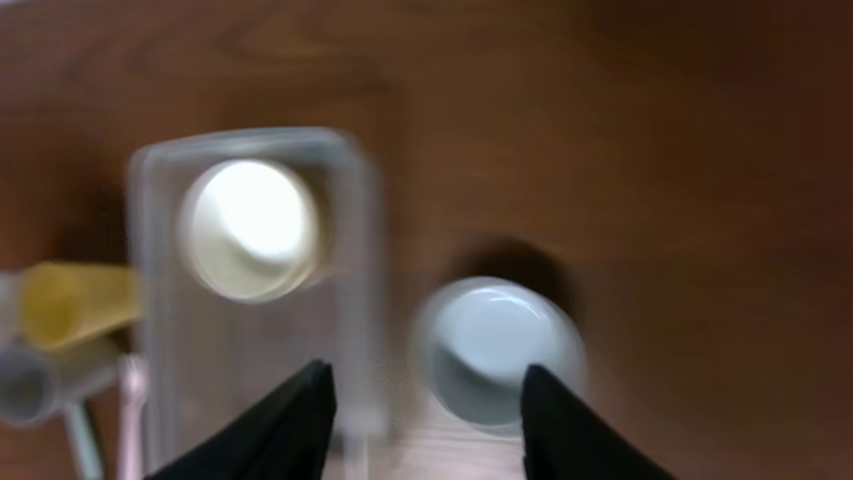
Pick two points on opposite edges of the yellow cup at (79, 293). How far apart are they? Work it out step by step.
Physical size ≈ 7.3 cm
Endpoints: (79, 264), (79, 342)
Size in pixels = 342 - 264 = 78 px
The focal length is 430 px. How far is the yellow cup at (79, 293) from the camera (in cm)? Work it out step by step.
Distance from the camera = focal length * physical size / size in pixels = 430 * 7.3 / 78 = 40.2 cm
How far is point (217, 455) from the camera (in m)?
0.061
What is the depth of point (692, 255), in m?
0.349
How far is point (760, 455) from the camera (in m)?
0.341
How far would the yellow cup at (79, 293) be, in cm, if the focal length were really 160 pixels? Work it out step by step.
Distance from the camera = focal length * physical size / size in pixels = 160 * 7.3 / 78 = 15.0 cm
